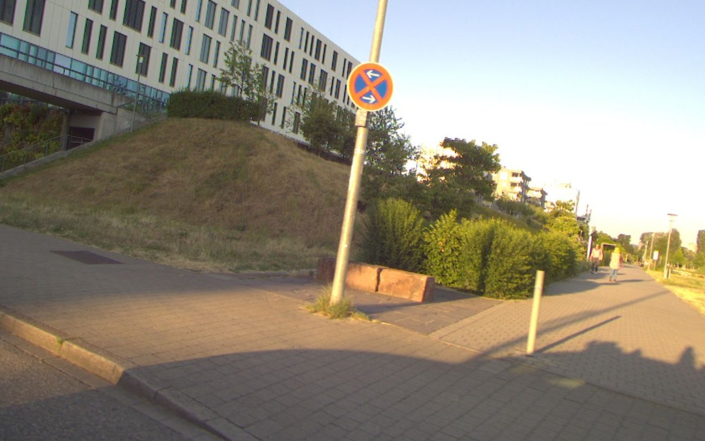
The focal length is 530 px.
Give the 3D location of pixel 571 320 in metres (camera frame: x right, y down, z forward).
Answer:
(3.65, 1.61, 9.04)

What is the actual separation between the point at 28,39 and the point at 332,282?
3951 centimetres

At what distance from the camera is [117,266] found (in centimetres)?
800

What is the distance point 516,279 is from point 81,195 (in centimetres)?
1829

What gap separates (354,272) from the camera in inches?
372

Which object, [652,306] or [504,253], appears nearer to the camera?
[504,253]

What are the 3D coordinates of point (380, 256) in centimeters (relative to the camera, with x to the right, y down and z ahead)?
(61, 75, 1172)

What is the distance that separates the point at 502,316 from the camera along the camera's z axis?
27.4 ft

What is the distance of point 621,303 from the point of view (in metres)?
13.9

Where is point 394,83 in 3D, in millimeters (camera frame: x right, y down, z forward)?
(536, -1666, 6730)

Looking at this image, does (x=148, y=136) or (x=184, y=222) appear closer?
(x=184, y=222)

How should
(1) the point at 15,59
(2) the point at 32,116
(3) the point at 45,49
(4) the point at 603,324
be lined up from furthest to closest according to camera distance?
(3) the point at 45,49 → (2) the point at 32,116 → (1) the point at 15,59 → (4) the point at 603,324

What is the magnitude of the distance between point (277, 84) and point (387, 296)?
60.0 metres

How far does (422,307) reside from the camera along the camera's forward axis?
8135 millimetres

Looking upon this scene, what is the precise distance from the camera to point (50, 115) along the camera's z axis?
111ft

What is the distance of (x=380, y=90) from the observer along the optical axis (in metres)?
6.71

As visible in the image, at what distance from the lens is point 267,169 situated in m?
23.9

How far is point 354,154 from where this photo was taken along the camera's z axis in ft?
118

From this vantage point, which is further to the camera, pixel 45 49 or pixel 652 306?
pixel 45 49

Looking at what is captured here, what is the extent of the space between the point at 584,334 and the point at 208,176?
60.9ft

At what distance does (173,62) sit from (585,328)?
163 ft

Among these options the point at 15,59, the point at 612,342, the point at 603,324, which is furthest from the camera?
the point at 15,59

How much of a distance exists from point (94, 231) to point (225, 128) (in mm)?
17895
